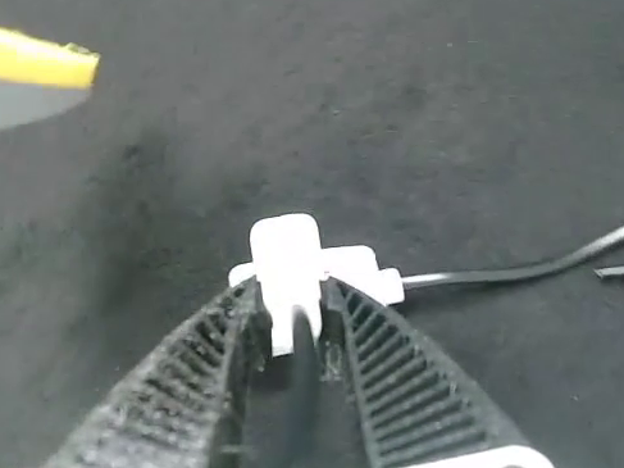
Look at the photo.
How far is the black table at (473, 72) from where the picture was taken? Somewhere near 24.3 cm.
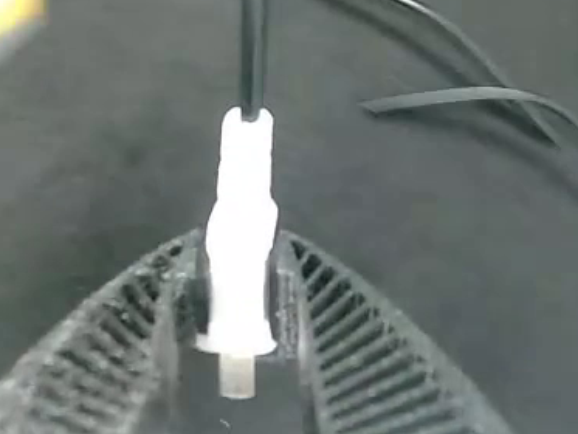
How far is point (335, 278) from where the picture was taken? Somewhere near 11.8 cm.
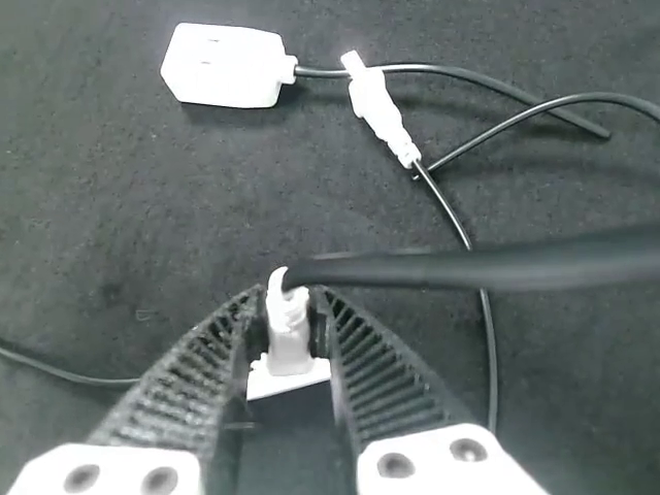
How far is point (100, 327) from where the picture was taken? Somewhere near 18.9 cm.
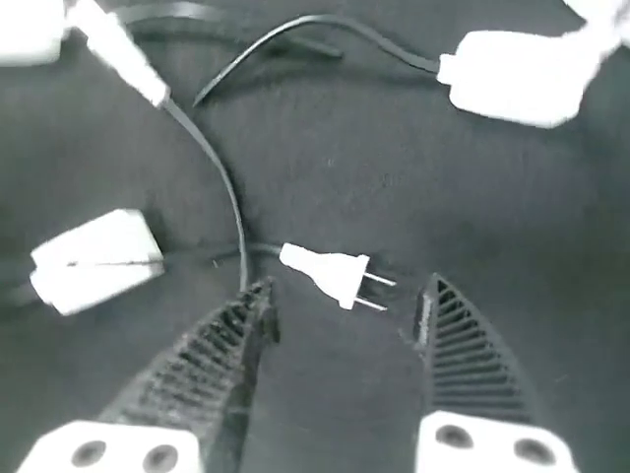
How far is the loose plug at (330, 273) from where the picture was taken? Somewhere near 20.5 cm.
